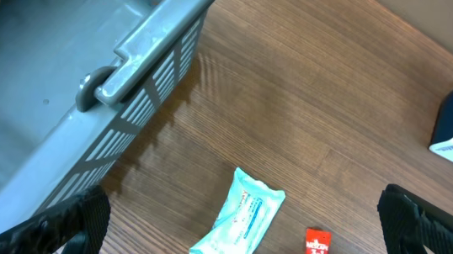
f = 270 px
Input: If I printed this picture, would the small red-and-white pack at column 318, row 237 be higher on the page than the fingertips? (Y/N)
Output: N
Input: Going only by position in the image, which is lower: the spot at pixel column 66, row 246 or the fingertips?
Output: the spot at pixel column 66, row 246
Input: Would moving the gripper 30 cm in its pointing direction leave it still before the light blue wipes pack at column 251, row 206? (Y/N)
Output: N
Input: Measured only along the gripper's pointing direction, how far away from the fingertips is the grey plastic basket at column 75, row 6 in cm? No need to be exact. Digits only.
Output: 31
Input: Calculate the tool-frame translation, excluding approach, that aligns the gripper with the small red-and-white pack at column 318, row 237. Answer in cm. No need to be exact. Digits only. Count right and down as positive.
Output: 10, 27
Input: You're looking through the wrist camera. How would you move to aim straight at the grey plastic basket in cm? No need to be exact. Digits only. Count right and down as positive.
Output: -23, -3
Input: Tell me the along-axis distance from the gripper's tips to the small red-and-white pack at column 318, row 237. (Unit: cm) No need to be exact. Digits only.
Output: 19
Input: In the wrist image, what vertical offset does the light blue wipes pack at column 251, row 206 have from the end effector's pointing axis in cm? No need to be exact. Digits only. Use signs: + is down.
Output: 21
